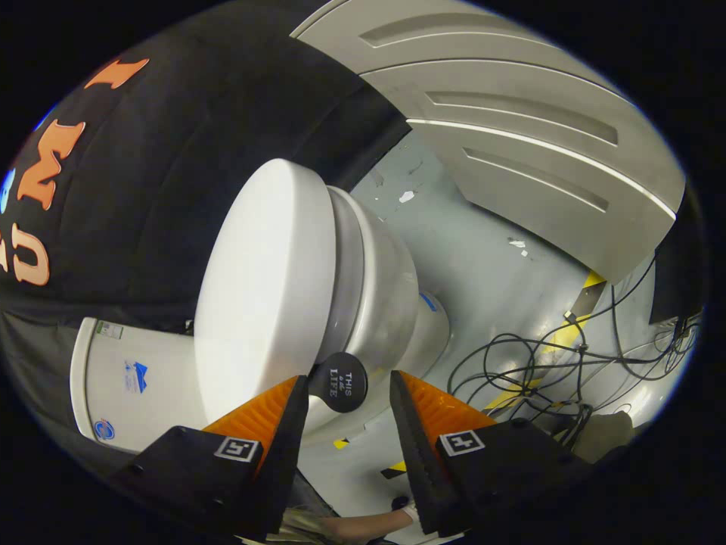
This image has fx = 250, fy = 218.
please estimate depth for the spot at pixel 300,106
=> 666 mm.
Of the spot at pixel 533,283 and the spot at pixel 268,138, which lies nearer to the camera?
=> The spot at pixel 533,283.
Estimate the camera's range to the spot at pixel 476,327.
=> 411 mm.
